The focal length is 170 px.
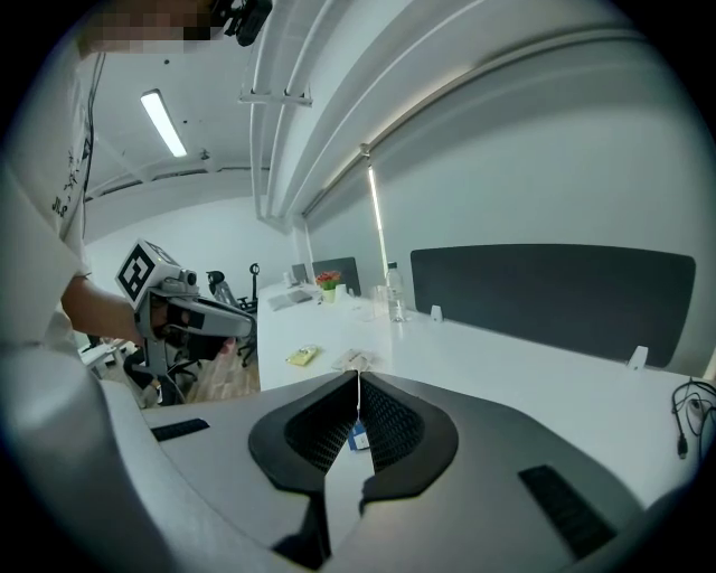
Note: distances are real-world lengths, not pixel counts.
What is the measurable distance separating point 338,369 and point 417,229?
80.6 cm

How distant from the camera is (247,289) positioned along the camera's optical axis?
9.482 feet

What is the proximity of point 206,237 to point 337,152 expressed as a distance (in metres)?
2.928

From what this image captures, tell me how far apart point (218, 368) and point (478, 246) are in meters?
2.652

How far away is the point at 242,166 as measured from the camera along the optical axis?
8.563ft

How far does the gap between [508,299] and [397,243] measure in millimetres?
768

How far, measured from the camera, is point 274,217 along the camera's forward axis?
10.052 feet

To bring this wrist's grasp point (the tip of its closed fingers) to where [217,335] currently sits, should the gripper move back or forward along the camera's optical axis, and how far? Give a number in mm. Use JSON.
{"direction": "forward", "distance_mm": 57}

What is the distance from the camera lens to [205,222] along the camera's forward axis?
7.769ft

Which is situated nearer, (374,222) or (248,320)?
(248,320)

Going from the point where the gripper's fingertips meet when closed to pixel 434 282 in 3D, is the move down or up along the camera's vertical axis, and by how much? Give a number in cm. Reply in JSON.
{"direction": "up", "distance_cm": 7.5}

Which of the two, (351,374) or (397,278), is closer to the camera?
(351,374)

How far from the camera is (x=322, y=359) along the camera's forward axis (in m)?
0.458

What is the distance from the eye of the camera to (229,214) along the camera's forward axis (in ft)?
8.533

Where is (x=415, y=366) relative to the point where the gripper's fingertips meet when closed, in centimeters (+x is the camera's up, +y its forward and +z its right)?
(-12.9, 26.1, 14.1)

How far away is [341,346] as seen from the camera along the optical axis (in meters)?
0.514

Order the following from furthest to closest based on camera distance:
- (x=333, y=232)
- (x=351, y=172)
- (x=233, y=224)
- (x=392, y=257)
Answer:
(x=233, y=224)
(x=333, y=232)
(x=351, y=172)
(x=392, y=257)

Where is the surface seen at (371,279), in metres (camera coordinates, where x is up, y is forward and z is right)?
(0.080, 1.381, 0.110)

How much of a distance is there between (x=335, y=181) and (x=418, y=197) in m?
1.013

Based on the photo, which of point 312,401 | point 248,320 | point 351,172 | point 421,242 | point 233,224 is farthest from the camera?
point 233,224

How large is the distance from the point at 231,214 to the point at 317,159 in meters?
2.427

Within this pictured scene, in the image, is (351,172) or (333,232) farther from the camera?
(333,232)

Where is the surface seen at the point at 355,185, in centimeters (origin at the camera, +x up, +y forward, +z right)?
(84.7, 125.7, -2.7)

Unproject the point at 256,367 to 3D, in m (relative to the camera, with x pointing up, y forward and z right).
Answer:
(-0.892, 1.658, -1.154)

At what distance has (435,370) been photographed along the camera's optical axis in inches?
13.32

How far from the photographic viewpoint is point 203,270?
7.972 ft

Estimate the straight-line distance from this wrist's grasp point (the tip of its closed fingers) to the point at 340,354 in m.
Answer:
0.393
